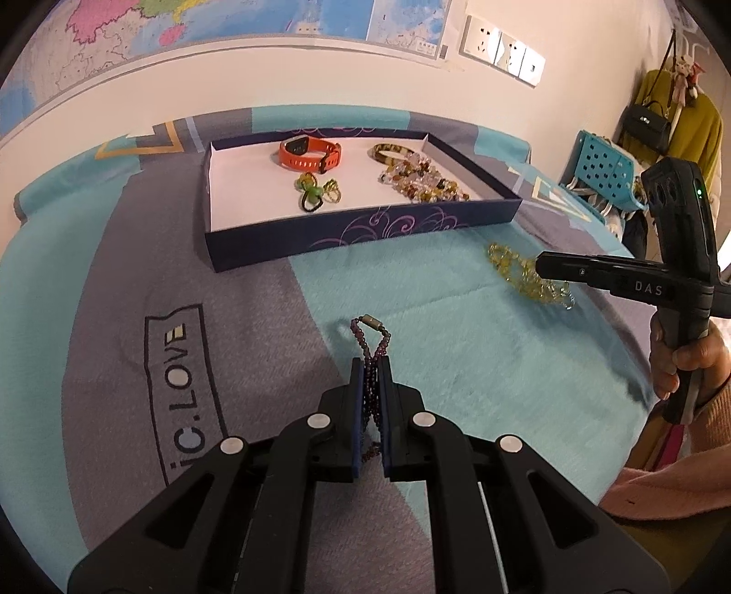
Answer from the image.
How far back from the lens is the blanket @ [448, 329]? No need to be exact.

17 cm

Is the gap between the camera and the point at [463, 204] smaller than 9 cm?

no

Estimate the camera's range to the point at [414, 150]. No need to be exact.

36 cm

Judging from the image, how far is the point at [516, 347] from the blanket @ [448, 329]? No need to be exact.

5 cm

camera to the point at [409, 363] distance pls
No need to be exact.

15 cm

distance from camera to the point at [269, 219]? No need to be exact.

20 cm

